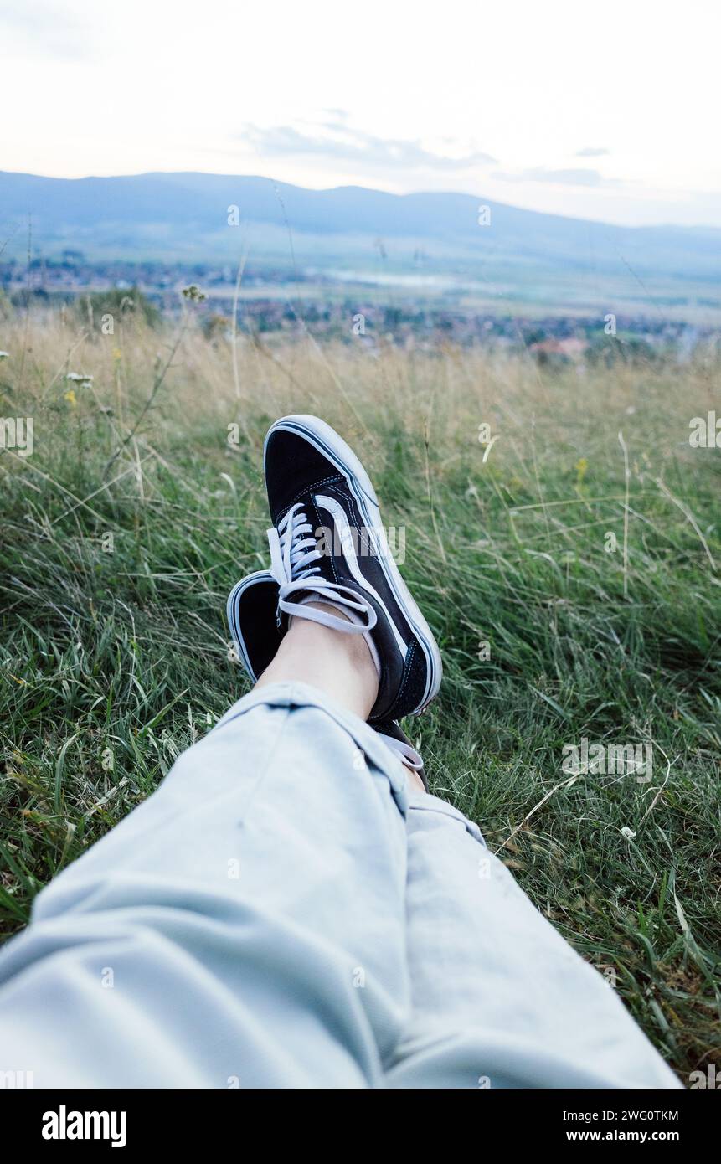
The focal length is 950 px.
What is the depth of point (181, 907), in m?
0.374
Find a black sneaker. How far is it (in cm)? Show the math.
Position in the image: (344, 560)
Edge pixels: (276, 420), (416, 713)
Size in pixels = sqrt((416 - 276)^2 + (713 - 420)^2) = 325 px
Physical size: about 24.1 cm
Depth = focal length * physical size / size in pixels = 950 * 24.1 / 325 = 70.4 cm
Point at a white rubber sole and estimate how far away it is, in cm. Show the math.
Position in the image: (373, 525)
Edge pixels: (310, 415), (438, 688)
Size in pixels = sqrt((438 - 310)^2 + (688 - 415)^2) = 302 px
Physical size: about 24.3 cm
Depth = focal length * physical size / size in pixels = 950 * 24.3 / 302 = 76.4 cm
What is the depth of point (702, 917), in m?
0.536
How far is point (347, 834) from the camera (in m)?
0.423
